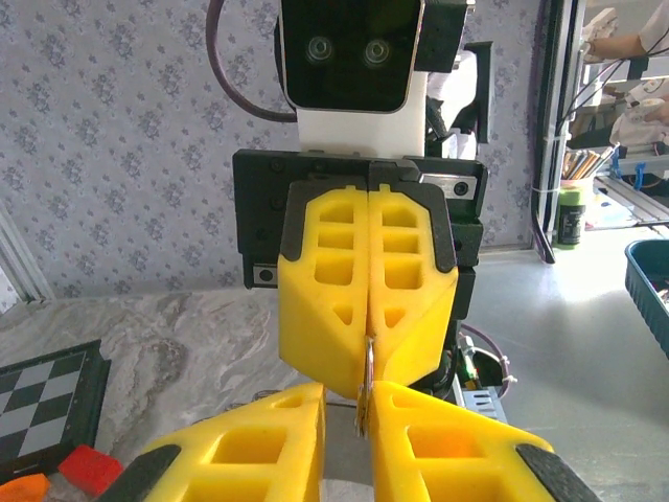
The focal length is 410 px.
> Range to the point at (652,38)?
0.584m
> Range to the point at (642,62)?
0.581m
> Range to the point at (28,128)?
0.708m
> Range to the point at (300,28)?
0.126m
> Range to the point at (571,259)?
0.701m
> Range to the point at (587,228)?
0.787m
